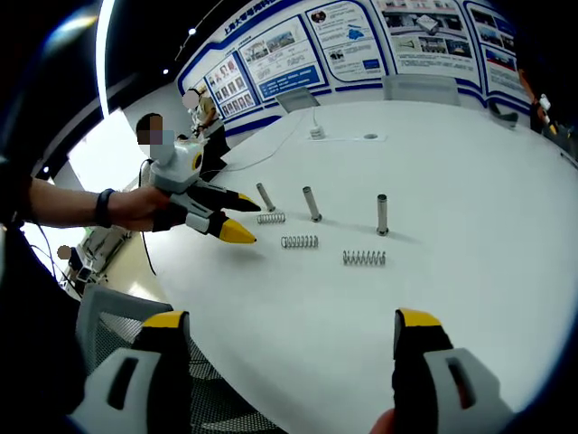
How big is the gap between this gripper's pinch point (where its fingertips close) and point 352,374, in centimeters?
9.2

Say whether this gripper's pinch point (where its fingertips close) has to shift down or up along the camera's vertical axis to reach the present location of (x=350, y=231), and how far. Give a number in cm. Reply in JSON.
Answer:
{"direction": "up", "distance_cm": 5.2}

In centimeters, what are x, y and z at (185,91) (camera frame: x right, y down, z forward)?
(-255.7, -315.1, 317.6)

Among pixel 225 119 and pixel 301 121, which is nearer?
pixel 301 121

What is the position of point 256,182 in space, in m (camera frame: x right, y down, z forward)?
(-0.092, -0.108, 0.476)

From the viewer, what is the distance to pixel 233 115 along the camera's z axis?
3071 mm

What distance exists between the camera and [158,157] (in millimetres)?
188

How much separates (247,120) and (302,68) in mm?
1535

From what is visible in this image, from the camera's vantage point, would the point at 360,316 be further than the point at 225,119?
No

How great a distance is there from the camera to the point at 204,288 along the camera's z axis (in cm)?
26.9

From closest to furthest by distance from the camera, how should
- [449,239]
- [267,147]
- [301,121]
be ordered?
[449,239] < [267,147] < [301,121]

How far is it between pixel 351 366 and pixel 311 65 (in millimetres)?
2601

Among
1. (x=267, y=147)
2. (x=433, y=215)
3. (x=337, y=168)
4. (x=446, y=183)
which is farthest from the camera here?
(x=267, y=147)

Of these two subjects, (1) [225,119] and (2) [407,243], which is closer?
(2) [407,243]

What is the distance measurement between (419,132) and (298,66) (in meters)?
2.24

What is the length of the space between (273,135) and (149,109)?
4467 millimetres

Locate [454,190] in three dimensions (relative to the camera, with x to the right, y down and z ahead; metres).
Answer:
(0.271, -0.056, 0.229)

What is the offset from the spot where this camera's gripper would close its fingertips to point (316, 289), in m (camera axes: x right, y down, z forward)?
(0.023, 0.014, 0.085)

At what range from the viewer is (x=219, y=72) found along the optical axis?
2.38 meters

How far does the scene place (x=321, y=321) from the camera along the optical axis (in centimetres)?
18.0

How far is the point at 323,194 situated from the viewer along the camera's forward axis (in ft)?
1.11

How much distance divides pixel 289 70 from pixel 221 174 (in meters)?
2.24

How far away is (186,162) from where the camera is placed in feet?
0.70

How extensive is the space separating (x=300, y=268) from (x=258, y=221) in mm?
136

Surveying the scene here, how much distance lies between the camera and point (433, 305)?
0.465 feet

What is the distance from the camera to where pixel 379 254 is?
203 mm

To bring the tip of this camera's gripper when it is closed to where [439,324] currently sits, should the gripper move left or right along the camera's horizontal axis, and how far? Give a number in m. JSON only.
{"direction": "right", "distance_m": 0.074}
